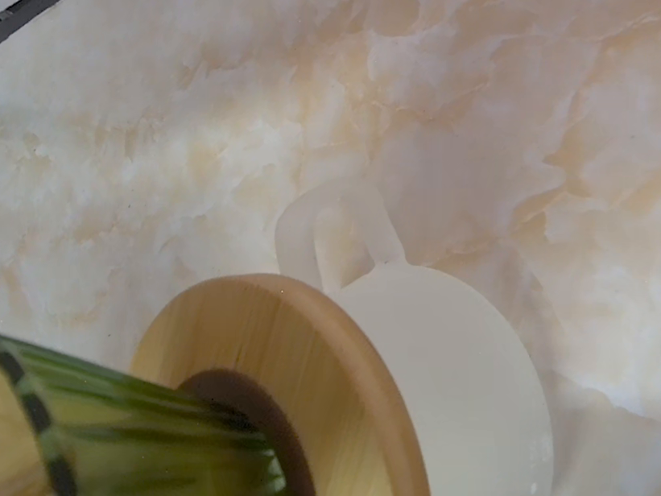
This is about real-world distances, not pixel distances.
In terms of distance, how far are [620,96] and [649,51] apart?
0.016m

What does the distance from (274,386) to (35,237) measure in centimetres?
36.9

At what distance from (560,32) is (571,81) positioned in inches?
0.68

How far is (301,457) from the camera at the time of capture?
125 mm

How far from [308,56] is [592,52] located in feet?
0.440

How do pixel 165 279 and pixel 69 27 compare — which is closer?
pixel 165 279

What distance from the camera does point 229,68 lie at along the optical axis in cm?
29.3

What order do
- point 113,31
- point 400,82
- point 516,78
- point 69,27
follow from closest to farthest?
1. point 516,78
2. point 400,82
3. point 113,31
4. point 69,27

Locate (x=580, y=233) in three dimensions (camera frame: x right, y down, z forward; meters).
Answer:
(0.085, -0.005, 0.174)

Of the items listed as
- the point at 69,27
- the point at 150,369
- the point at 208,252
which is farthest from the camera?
the point at 69,27

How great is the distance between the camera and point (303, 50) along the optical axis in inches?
10.09

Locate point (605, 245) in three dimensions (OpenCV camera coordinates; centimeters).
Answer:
(9.1, -0.1, 16.8)

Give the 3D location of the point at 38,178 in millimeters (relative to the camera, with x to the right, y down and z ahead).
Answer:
(-210, -53, 438)

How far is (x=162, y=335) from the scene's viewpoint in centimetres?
15.9

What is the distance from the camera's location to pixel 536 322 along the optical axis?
0.611 ft

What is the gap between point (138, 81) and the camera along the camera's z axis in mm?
350

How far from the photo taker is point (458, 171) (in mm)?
204

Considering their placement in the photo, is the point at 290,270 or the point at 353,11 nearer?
the point at 353,11

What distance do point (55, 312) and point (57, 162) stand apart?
0.098 m

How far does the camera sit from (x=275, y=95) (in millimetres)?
270

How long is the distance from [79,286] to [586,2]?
353 mm

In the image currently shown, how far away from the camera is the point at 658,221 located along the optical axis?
157 millimetres
